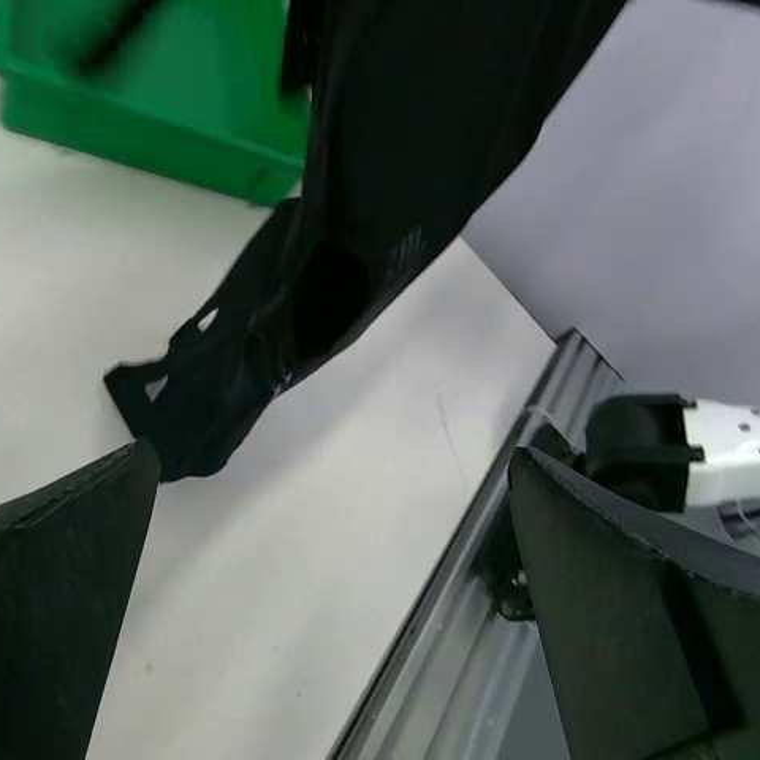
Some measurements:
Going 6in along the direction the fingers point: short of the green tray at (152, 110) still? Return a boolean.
True
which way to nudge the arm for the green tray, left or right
Left.
